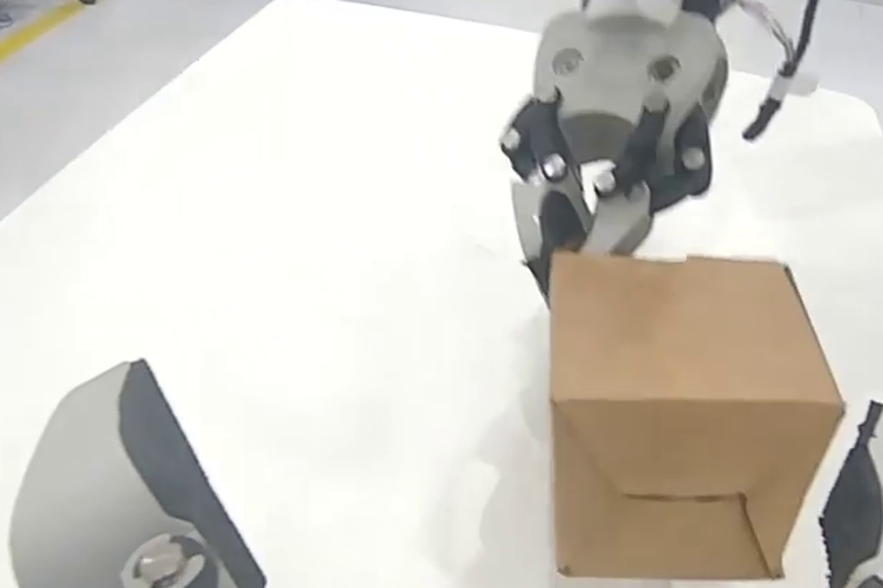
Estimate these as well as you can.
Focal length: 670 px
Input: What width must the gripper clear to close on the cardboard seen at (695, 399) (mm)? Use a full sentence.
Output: The cardboard seen at (695, 399) is roughly 81 millimetres across.
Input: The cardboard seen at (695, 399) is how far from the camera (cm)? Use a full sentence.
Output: The distance between the lens and the cardboard seen at (695, 399) is 18.3 centimetres.
